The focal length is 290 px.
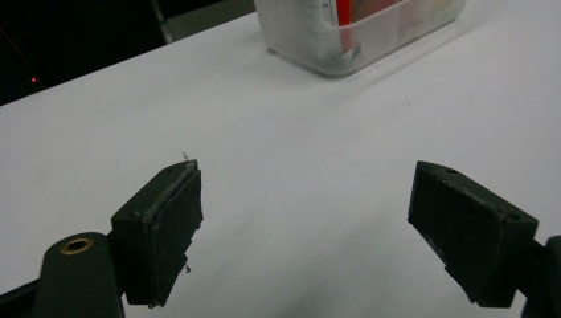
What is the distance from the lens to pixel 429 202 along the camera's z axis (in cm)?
8.9

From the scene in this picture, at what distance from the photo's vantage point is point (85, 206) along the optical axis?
19.7 cm

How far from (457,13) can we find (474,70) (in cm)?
12.2

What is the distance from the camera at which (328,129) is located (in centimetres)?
22.4

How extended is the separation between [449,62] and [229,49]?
9.70 inches

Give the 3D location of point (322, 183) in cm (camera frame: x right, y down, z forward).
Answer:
(2.7, 1.6, 18.5)

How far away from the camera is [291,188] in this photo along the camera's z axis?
18.4 cm

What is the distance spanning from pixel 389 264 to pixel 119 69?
14.82 inches

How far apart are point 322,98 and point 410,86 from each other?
3.11 inches

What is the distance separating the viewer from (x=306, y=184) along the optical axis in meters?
0.185

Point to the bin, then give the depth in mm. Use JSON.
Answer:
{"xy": [330, 57], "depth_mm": 260}

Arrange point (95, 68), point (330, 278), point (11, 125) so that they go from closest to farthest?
point (330, 278) < point (11, 125) < point (95, 68)

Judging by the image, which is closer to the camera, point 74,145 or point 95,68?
point 74,145

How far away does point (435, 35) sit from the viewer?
0.320 metres

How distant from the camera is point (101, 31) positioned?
1.251 meters

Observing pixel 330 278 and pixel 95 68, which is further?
pixel 95 68

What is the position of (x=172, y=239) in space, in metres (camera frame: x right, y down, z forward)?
(-0.029, 0.021, 0.076)

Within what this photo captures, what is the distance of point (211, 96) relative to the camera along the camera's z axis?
284 millimetres
